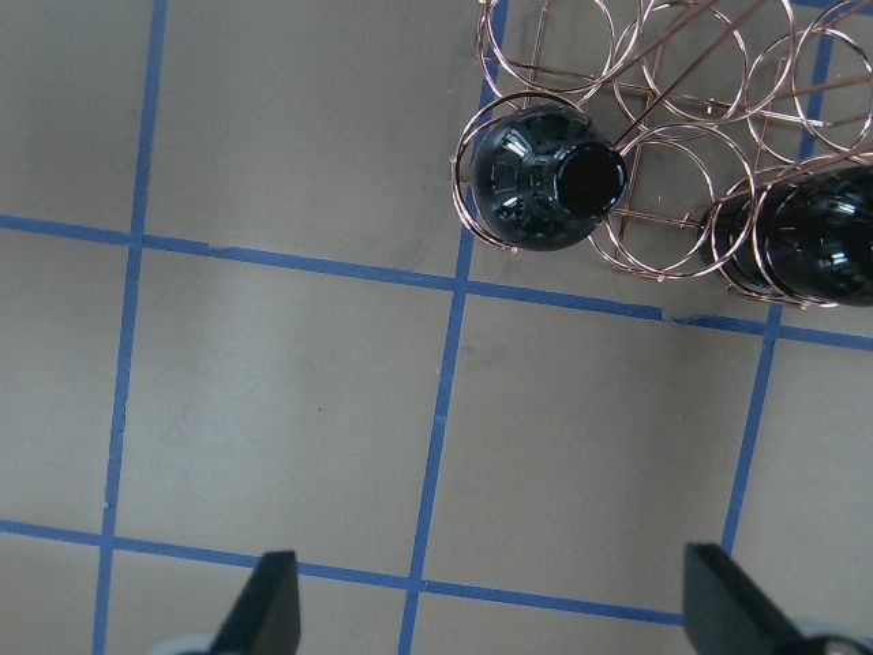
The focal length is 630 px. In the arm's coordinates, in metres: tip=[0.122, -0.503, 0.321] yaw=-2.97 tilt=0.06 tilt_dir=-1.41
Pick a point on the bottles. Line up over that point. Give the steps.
Bottles: at (546, 186)
Where the gripper would land: (456, 381)
Error right in the image ≈ 0.029 m
Error up in the image ≈ 0.105 m
Image right, in the arm's axes = (cos(yaw), sin(yaw)) = (cos(-2.97), sin(-2.97)) = (-0.985, -0.171)
Image up, in the arm's axes = (-sin(yaw), cos(yaw)) = (0.171, -0.985)
Move = error right × image right + error up × image up = 0.029 × (-0.985, -0.171) + 0.105 × (0.171, -0.985) = (-0.011, -0.108) m
New position = tip + move = (0.122, -0.503) + (-0.011, -0.108) = (0.111, -0.611) m
Distance to move = √((-0.011)² + (-0.108)²) = 0.109 m
Already lined up (within 0.02 m)? 0.109 ≥ 0.02, so no
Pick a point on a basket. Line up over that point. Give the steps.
Basket: at (656, 68)
Where the gripper would land: (456, 381)
Error right in the image ≈ 0.150 m
Error up in the image ≈ 0.226 m
Image right, in the arm's axes = (cos(yaw), sin(yaw)) = (cos(-2.97), sin(-2.97)) = (-0.985, -0.171)
Image up, in the arm's axes = (-sin(yaw), cos(yaw)) = (0.171, -0.985)
Move = error right × image right + error up × image up = 0.150 × (-0.985, -0.171) + 0.226 × (0.171, -0.985) = (-0.109, -0.248) m
New position = tip + move = (0.122, -0.503) + (-0.109, -0.248) = (0.013, -0.751) m
Distance to move = √((-0.109)² + (-0.248)²) = 0.271 m
Already lined up (within 0.02 m)? 0.271 ≥ 0.02, so no
